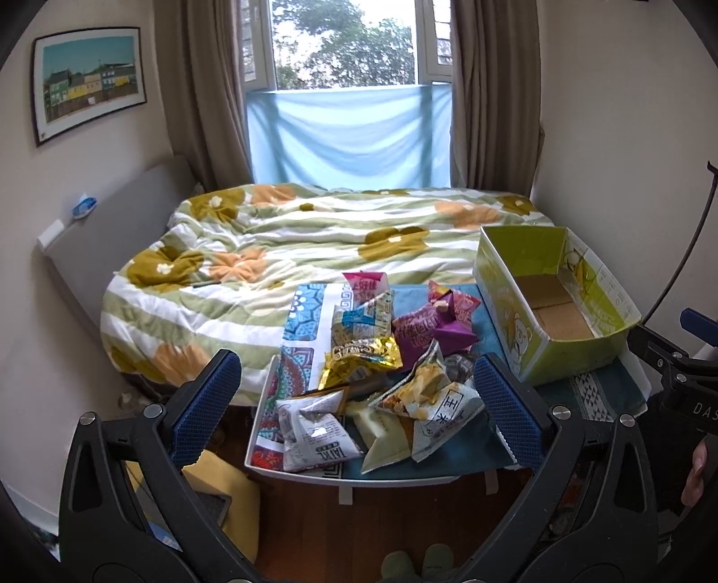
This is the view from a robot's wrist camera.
Prompt: The spot at pixel (x=212, y=105) is how far from the camera?
Response: 112.2 cm, roughly.

Prompt: What is the depth value of the flowered quilt at (x=292, y=251)?
Response: Roughly 104.2 cm.

Prompt: Between the spot at pixel (x=158, y=234) and the blue patterned cloth at (x=453, y=453), which is at greater depth?
Response: The spot at pixel (x=158, y=234) lies farther out.

